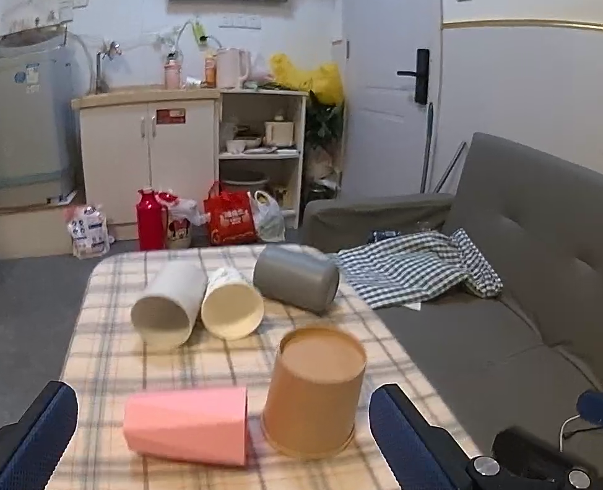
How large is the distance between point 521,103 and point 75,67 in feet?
7.188

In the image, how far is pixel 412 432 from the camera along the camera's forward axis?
0.087 meters

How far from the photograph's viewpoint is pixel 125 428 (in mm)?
242

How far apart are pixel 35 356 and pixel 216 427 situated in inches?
43.88

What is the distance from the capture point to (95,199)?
5.769ft

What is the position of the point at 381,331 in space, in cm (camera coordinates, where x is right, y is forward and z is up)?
(10.6, 47.8, -10.8)

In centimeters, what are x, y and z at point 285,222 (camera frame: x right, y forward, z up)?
(-9.6, 225.6, 13.3)

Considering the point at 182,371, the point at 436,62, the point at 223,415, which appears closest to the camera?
the point at 223,415

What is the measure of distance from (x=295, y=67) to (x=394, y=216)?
1.414m

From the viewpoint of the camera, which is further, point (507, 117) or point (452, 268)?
point (507, 117)

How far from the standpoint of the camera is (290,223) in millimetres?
2276

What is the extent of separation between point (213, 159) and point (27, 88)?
1028mm

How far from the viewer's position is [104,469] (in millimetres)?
237

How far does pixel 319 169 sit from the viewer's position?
94.36 inches

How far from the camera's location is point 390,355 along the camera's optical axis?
0.435 m

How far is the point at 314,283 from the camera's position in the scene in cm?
48.0

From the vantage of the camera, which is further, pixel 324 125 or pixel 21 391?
pixel 324 125

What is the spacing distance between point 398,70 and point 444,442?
1.893 m

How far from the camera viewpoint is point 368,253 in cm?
112.2

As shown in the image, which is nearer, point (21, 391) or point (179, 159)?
point (21, 391)

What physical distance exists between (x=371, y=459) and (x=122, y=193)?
1.859m

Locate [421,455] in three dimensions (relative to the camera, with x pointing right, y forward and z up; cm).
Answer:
(3.2, 8.1, -5.0)

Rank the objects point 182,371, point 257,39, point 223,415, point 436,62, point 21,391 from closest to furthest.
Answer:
point 223,415 → point 182,371 → point 21,391 → point 436,62 → point 257,39
